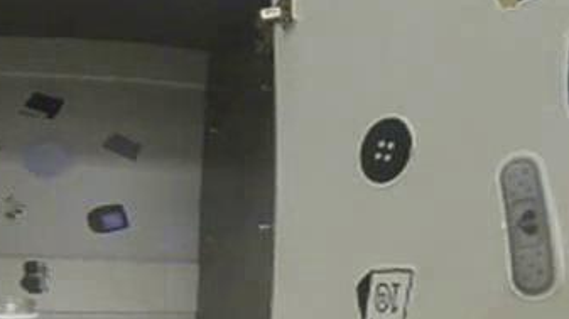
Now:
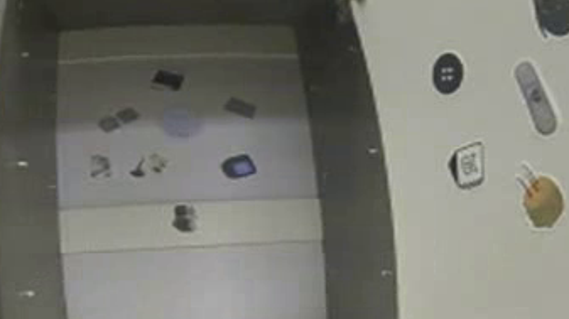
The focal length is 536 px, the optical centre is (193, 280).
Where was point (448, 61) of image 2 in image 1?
[390, 131]
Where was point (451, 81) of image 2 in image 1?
[388, 164]
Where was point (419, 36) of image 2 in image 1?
[358, 89]
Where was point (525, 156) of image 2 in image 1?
[482, 317]
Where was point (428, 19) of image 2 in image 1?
[377, 62]
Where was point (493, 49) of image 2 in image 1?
[472, 127]
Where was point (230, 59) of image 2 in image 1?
[121, 86]
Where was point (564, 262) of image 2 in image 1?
out of view
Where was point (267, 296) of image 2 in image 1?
out of view
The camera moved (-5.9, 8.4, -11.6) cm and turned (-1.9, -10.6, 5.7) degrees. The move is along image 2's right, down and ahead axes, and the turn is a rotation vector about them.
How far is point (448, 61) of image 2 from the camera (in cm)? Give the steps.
In image 1: (390, 131)
Lens distortion: too large to triangulate
Depth ≈ 35.1 cm
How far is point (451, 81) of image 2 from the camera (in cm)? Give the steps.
In image 1: (388, 164)
Lens distortion: too large to triangulate
Depth ≈ 35.3 cm
